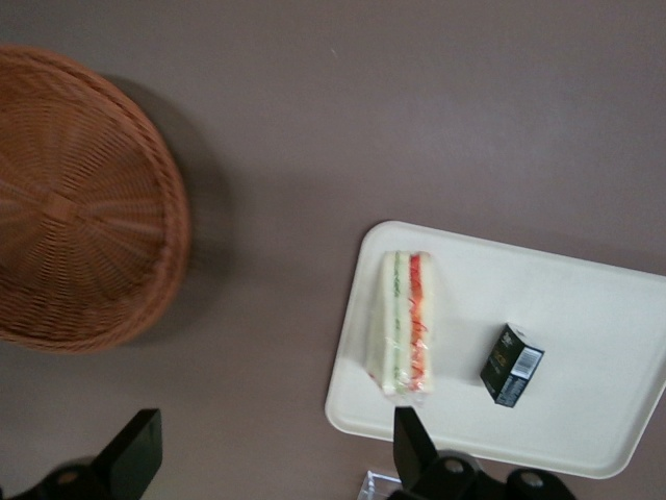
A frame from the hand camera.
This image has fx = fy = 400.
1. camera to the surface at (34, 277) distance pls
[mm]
437 millimetres.
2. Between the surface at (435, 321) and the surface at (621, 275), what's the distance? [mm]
205 millimetres.
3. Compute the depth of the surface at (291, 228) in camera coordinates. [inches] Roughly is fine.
17 inches.
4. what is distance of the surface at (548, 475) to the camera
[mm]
102 millimetres.
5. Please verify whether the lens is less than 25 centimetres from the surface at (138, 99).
No.
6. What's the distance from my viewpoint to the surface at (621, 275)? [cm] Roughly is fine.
43 centimetres.
